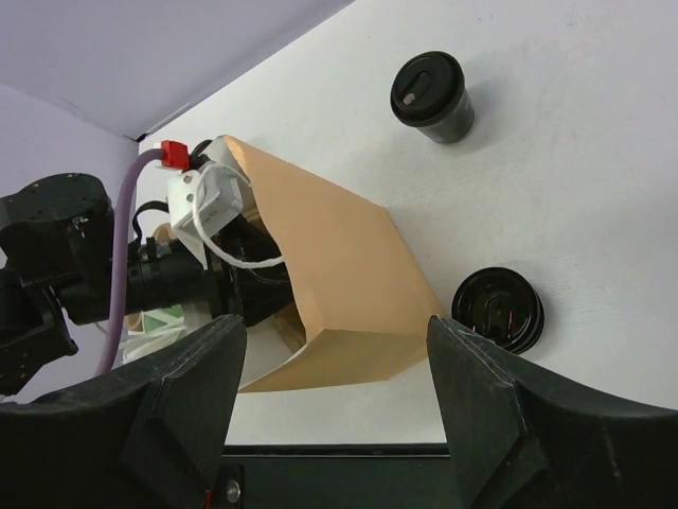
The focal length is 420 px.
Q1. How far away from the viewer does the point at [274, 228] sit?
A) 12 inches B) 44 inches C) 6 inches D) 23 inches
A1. A

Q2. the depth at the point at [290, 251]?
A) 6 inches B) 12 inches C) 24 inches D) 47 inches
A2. B

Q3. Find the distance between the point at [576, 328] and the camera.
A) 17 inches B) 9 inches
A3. A

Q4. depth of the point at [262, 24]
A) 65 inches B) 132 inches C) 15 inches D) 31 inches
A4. D

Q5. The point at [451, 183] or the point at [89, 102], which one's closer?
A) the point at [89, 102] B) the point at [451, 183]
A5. B

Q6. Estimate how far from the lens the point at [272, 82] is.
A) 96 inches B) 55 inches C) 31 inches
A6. C

